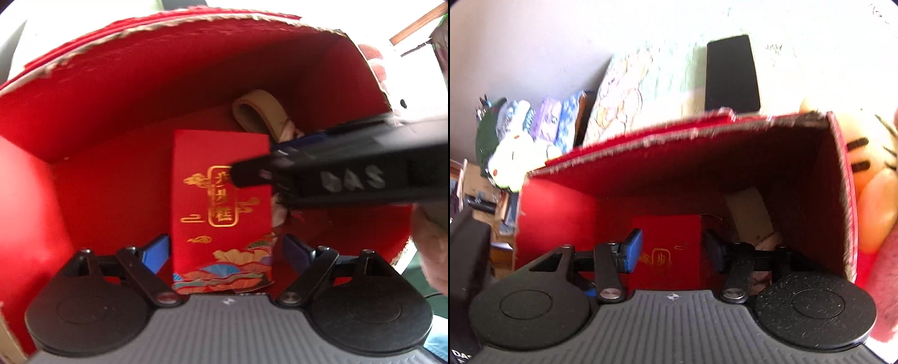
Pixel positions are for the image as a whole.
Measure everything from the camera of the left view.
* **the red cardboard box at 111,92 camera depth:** 10.5cm
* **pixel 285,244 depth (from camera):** 13.1cm
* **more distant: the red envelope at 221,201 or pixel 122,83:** the red envelope at 221,201
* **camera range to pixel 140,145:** 18.3cm
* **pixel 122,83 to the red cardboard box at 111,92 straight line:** 1.0cm
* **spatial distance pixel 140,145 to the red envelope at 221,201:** 9.9cm
